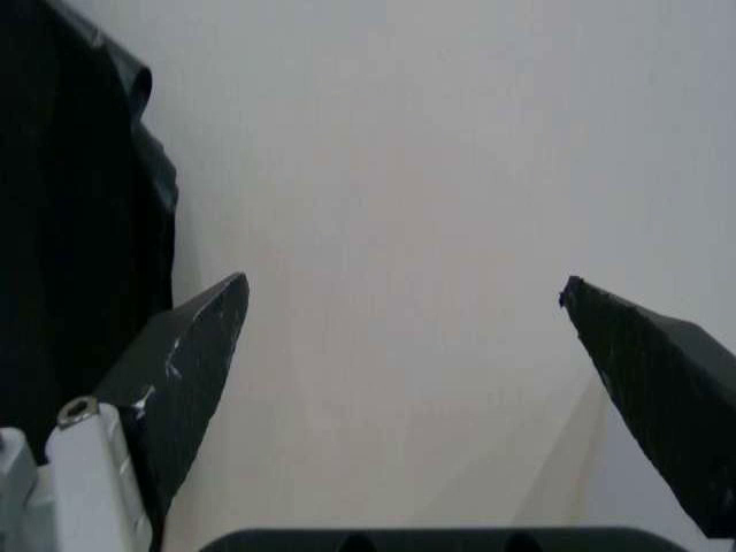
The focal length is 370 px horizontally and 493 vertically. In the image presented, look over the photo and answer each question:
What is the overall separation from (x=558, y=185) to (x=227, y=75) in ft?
1.061

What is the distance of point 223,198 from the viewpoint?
330mm

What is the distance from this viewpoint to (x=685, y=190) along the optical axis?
398 mm

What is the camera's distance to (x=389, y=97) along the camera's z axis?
33.6 cm

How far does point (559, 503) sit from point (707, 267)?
0.266 metres

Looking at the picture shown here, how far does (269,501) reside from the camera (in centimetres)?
39.2

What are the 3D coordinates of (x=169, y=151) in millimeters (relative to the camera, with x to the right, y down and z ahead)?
(-166, -81, 318)

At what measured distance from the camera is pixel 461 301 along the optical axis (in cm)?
38.2

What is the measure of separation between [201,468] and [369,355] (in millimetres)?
191

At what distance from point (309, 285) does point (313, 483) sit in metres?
0.164

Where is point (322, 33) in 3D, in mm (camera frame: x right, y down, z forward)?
(-35, -157, 319)

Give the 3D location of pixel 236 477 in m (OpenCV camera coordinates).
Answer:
(-0.131, 0.154, 0.381)

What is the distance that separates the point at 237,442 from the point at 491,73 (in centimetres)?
36.5

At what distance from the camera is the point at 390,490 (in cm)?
41.1

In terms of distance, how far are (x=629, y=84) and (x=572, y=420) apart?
0.277m

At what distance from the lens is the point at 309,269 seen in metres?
0.353

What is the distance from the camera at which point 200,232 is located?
1.090ft

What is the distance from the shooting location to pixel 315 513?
403 millimetres
